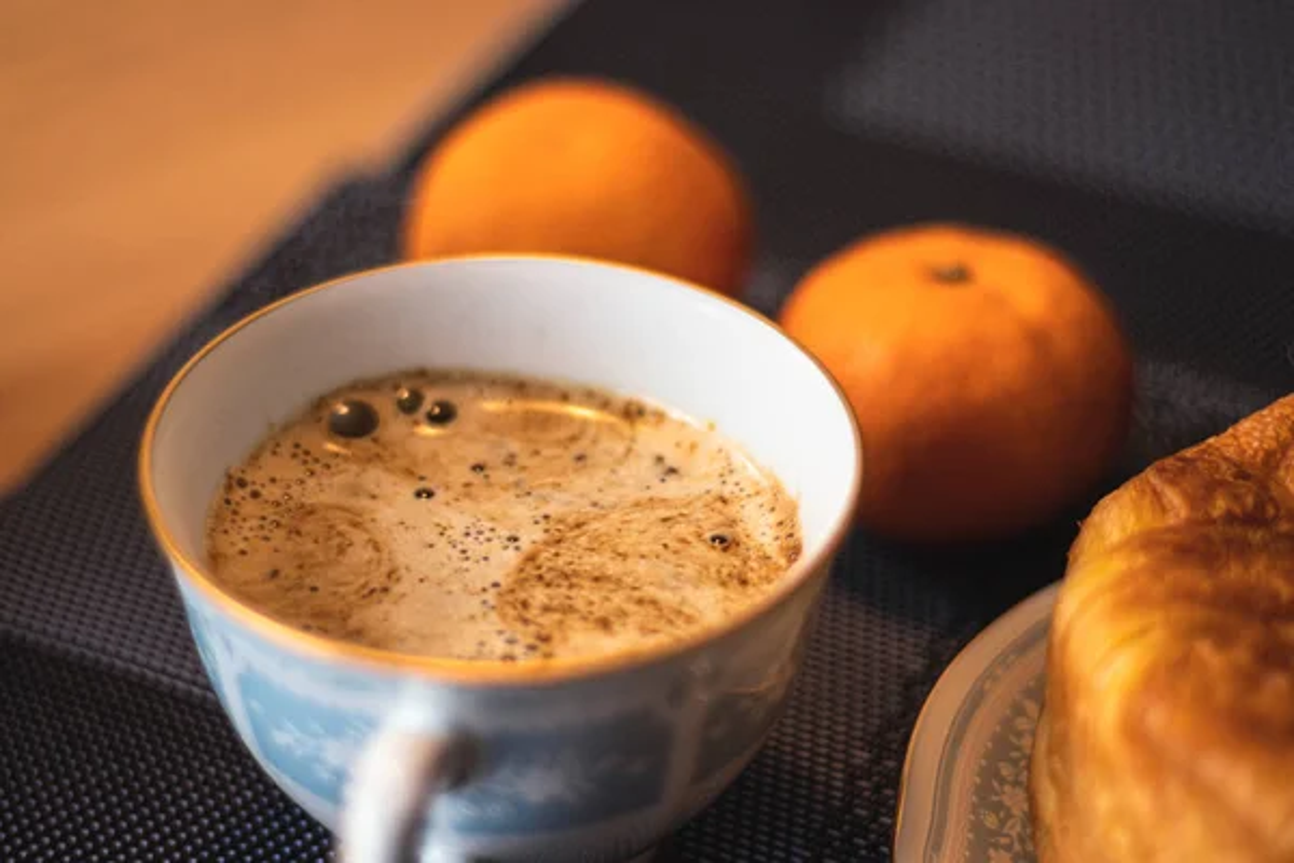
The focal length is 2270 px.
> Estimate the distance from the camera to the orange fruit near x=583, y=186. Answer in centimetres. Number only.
38.8
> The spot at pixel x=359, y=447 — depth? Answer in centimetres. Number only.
32.9
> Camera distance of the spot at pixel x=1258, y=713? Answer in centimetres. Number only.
26.4
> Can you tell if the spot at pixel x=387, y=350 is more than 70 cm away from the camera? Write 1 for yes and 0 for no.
0
